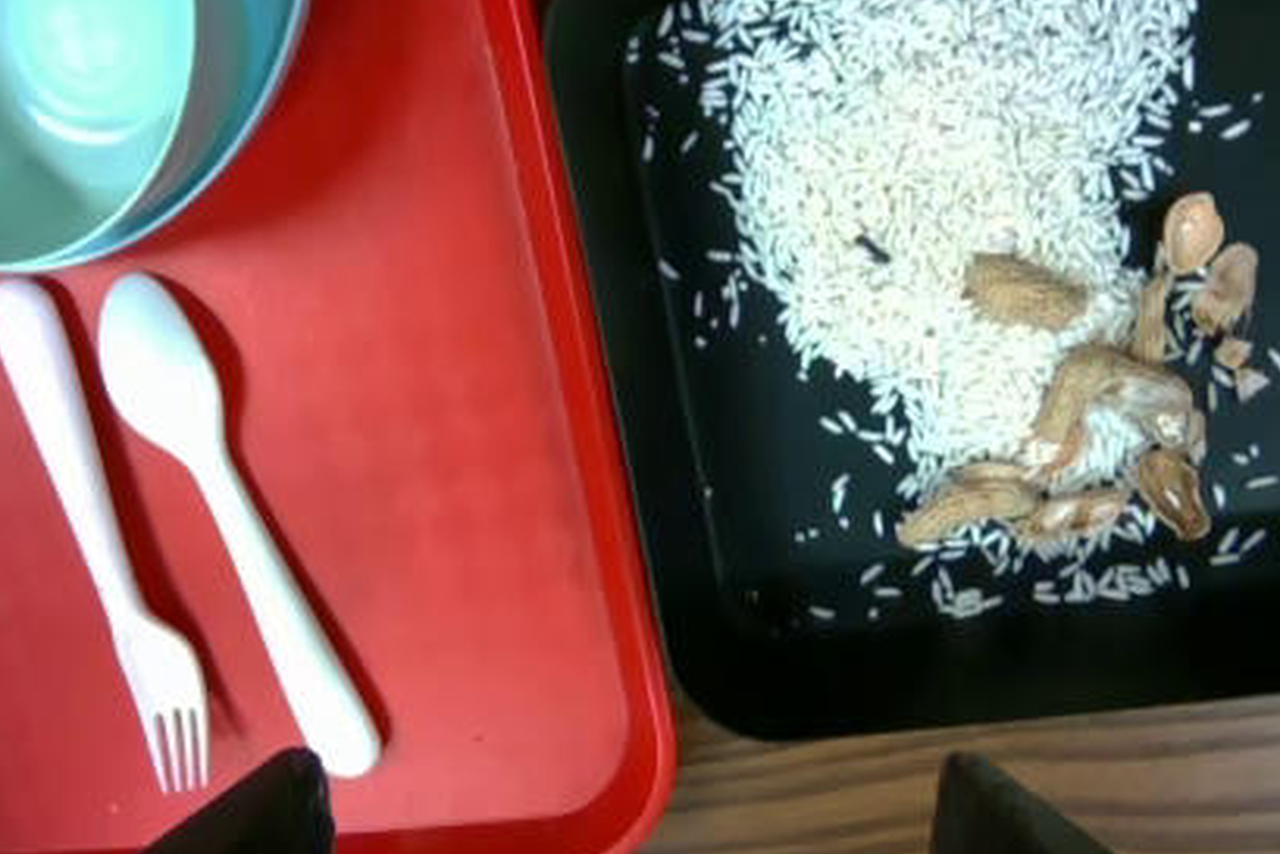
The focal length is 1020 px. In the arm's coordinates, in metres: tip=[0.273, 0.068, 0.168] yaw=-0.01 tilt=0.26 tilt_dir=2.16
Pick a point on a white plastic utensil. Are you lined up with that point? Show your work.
White plastic utensil: pixel (161, 383)
Where the gripper would land: (733, 420)
Gap right in the picture: about -0.159 m
Gap up in the picture: about 0.005 m
Picture right, in the arm's axes = (cos(yaw), sin(yaw)) = (cos(-0.01), sin(-0.01)) = (1.000, -0.010)
Picture up, in the arm's axes = (-sin(yaw), cos(yaw)) = (0.010, 1.000)
Move = gap right * picture right + gap up * picture up = -0.159 * (1.000, -0.010) + 0.005 * (0.010, 1.000) = (-0.159, 0.007) m
Target = tip + move = (0.273, 0.068) + (-0.159, 0.007) = (0.114, 0.075) m
Distance to move = sqrt((-0.159)^2 + 0.007^2) = 0.159 m
Lined up (within 0.02 m)? 0.159 >= 0.02, so no
